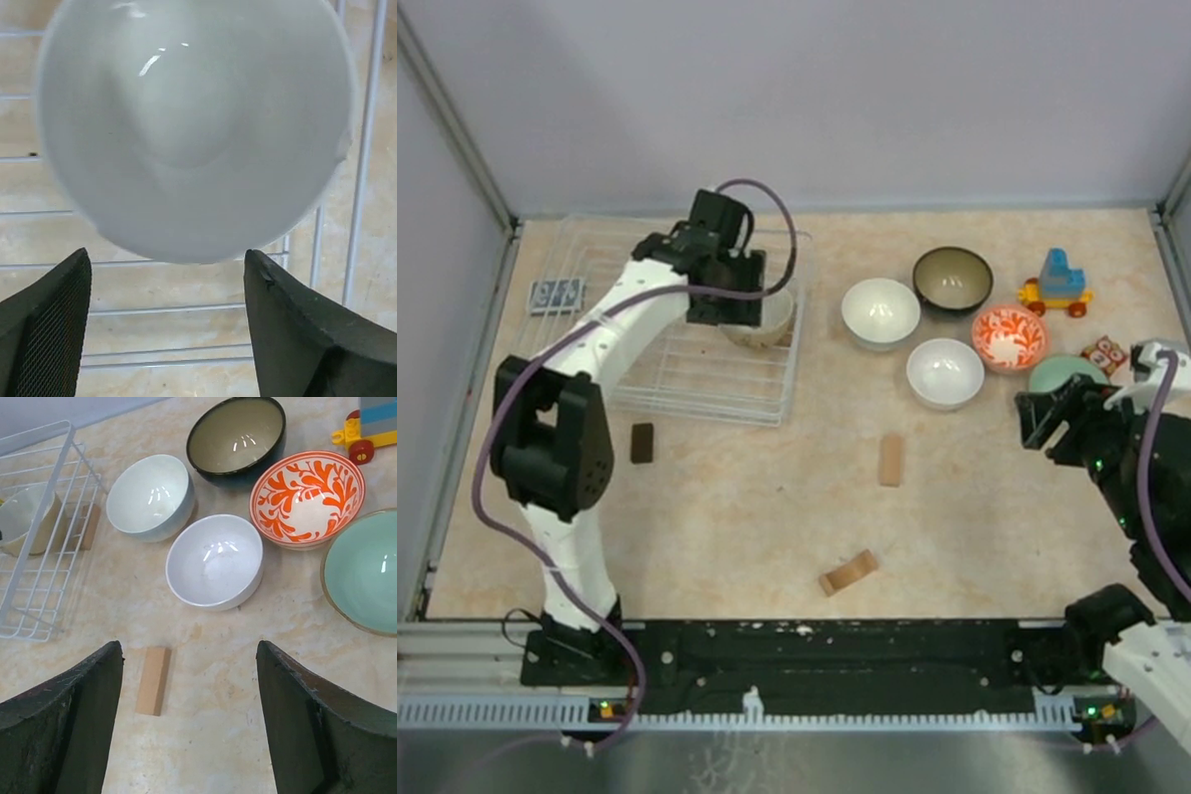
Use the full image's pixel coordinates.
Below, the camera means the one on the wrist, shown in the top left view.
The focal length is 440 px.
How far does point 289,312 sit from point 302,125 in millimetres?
103

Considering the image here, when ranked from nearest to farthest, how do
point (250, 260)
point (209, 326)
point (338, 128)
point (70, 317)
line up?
1. point (70, 317)
2. point (250, 260)
3. point (338, 128)
4. point (209, 326)

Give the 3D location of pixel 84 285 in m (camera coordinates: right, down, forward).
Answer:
(-0.035, 0.027, 0.131)

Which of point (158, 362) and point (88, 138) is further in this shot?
point (158, 362)

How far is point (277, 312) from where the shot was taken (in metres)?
0.105

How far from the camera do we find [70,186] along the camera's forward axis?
0.166 meters

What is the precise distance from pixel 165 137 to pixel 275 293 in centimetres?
14.5

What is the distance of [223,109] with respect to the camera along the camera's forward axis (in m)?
0.228

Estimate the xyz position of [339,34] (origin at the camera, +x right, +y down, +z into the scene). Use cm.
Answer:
(4.9, -5.7, 15.5)

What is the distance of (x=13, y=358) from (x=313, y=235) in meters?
0.228

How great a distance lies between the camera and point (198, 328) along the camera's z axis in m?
0.284

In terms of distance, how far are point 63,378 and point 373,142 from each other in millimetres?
220

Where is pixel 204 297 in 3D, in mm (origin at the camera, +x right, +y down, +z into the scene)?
(3, 63, 278)

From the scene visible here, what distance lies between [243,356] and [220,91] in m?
0.178

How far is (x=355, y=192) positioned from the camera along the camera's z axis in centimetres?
26.9

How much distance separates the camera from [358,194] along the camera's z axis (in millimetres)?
269

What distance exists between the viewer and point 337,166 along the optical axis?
16.2cm

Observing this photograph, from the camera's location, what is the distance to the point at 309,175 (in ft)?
0.561

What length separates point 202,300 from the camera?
279mm

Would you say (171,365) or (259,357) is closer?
(259,357)

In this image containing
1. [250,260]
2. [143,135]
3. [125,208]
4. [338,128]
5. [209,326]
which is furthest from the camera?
[209,326]

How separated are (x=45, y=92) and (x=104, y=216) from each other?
0.052m

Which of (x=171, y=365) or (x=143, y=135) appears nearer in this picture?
(x=143, y=135)
